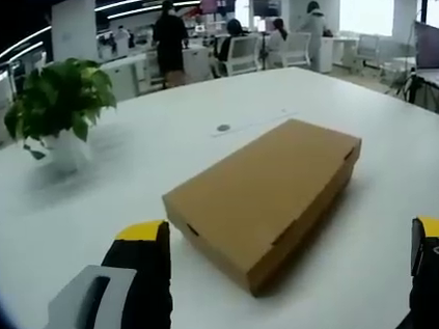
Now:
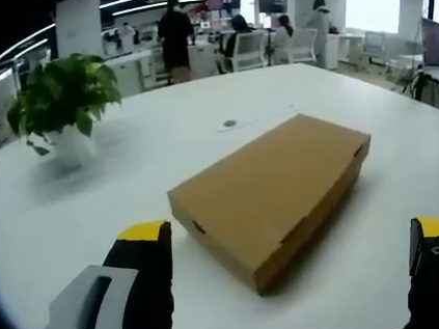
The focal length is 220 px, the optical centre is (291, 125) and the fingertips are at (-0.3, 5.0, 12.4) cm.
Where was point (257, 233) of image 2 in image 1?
[249, 236]
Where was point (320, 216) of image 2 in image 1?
[310, 219]
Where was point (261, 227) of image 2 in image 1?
[252, 230]
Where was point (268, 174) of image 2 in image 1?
[259, 179]
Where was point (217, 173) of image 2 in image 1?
[210, 178]
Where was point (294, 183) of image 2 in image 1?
[284, 186]
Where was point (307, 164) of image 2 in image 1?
[298, 168]
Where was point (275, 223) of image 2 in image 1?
[267, 226]
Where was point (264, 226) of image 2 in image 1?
[256, 229]
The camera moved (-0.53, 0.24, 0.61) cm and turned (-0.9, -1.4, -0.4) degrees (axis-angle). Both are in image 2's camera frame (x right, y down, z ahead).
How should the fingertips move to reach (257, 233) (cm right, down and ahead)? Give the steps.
In image 1: (249, 236)
Lens distortion: too large to triangulate
Depth by eye ≈ 19.6 cm
Right of the camera ≈ -3.4 cm
Down from the camera ≈ 10.6 cm
From the fingertips = (right, down, depth) − fingertips = (-3.4, 10.6, 19.6) − (-0.3, 5.0, 12.4) = (-3.1, 5.6, 7.2) cm
Would the fingertips close on that exact spot? no
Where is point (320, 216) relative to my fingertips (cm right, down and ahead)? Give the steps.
In image 1: (310, 219)
Lens distortion: small
Corrected for the turn = (310, 219) rotated by (0.9, 1.4, 0.4) degrees = (315, 215)
Shift in x = 315 − 320 = -5 px, too small to triangulate
Depth by eye ≈ 26.1 cm
Right of the camera ≈ 3.6 cm
Down from the camera ≈ 11.5 cm
From the fingertips = (right, down, depth) − fingertips = (3.6, 11.5, 26.1) − (-0.3, 5.0, 12.4) = (3.9, 6.5, 13.7) cm
Would the fingertips close on that exact spot? no
